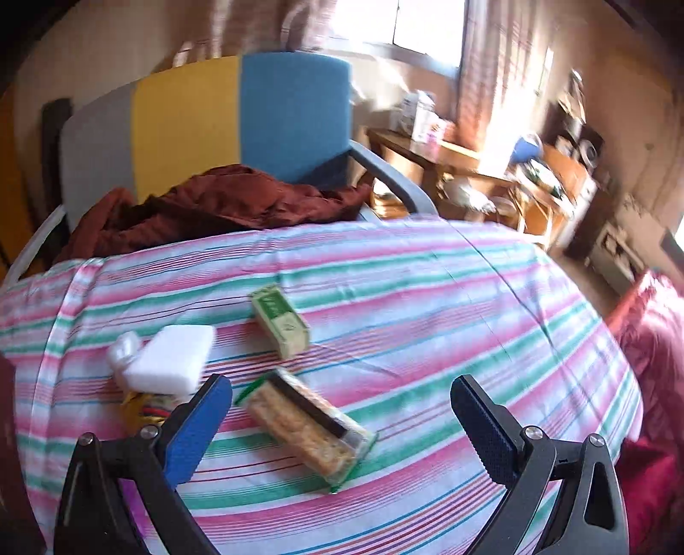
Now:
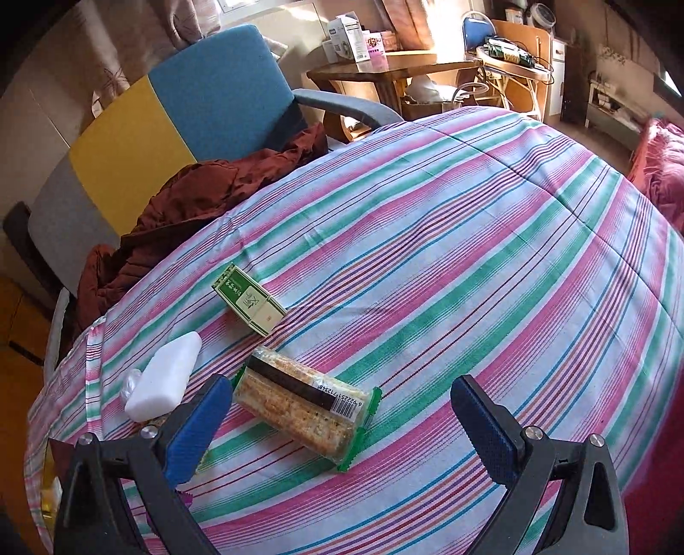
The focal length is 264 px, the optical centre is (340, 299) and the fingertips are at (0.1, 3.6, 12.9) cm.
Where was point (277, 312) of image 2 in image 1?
[303, 343]
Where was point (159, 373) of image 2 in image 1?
[171, 354]
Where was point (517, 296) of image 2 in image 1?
[492, 394]
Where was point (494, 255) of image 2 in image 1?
[483, 358]
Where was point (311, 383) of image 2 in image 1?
[328, 413]
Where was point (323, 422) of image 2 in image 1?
[330, 447]
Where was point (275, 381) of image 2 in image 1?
[294, 401]
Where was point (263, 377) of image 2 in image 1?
[283, 395]
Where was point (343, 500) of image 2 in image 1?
[325, 518]
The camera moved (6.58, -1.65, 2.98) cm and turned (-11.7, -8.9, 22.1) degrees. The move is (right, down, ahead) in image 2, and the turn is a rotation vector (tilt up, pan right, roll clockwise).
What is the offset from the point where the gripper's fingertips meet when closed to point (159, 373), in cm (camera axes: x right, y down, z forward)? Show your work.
In image 1: (171, 354)
Lens distortion: too large to triangulate
Depth ≈ 17.3 cm
Right of the camera ≈ -14.9 cm
Down from the camera ≈ 6.1 cm
From the fingertips = (right, down, depth) − fingertips = (-14.9, 6.1, 17.3) − (0.1, 3.6, 12.9) = (-15.0, 2.5, 4.4) cm
Between the fingers? no
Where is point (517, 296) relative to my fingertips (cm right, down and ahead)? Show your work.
In image 1: (492, 394)
Lens distortion: too large to triangulate
Depth ≈ 17.8 cm
Right of the camera ≈ 14.3 cm
Down from the camera ≈ -0.2 cm
From the fingertips = (right, down, depth) − fingertips = (14.3, -0.2, 17.8) − (0.1, 3.6, 12.9) = (14.2, -3.8, 4.9) cm
Between the fingers? no
